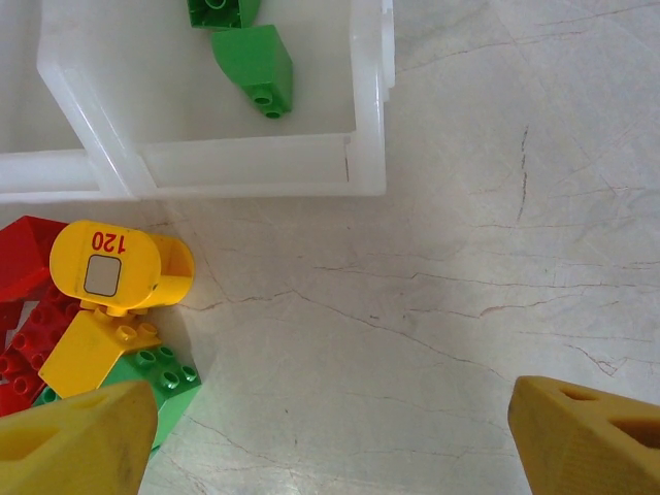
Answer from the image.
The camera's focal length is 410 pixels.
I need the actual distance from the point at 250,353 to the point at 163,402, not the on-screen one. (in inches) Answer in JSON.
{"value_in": 1.8}
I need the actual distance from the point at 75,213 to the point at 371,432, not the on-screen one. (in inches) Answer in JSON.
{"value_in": 8.2}
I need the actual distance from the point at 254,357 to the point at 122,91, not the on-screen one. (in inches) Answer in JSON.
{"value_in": 5.4}
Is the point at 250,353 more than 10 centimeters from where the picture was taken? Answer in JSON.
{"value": true}
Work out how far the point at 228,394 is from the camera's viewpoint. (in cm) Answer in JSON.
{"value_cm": 20.8}
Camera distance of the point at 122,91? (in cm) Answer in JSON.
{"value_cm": 17.1}
